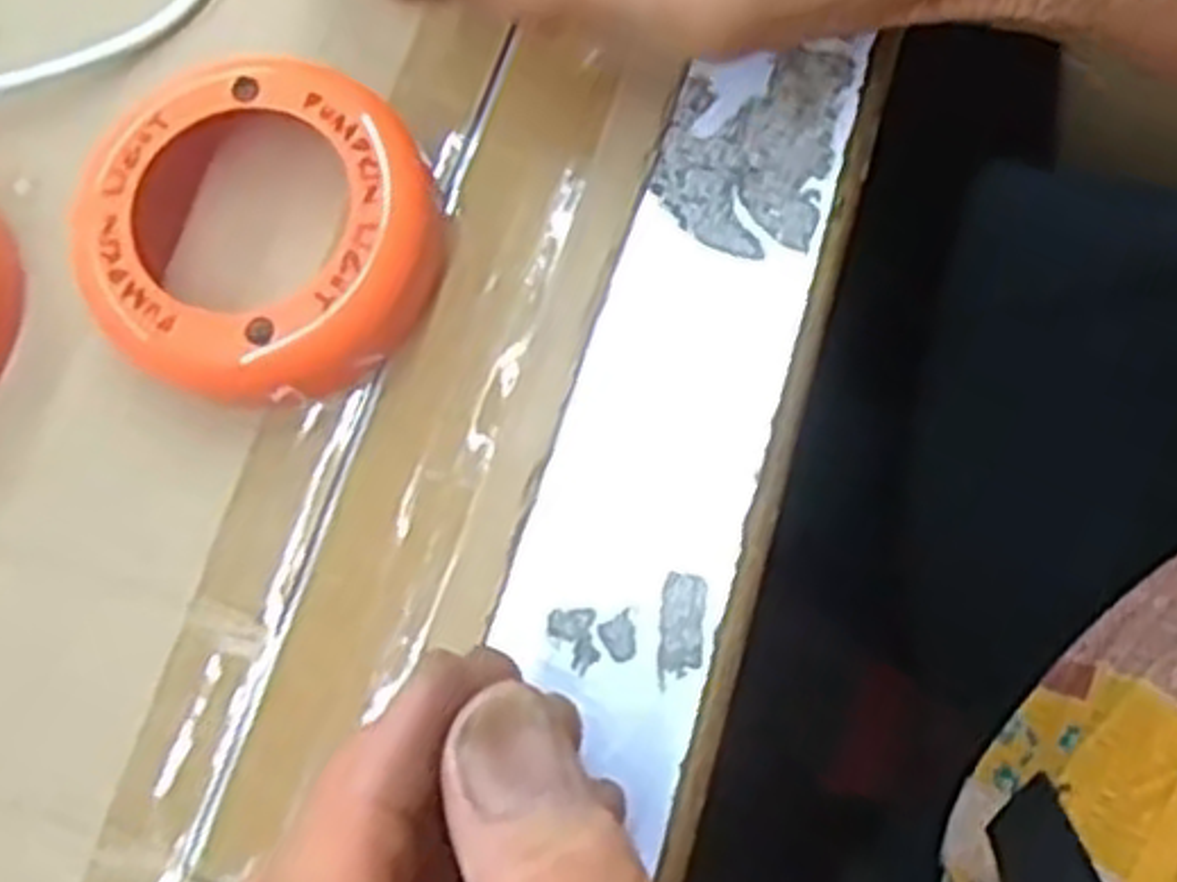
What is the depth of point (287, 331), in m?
0.248
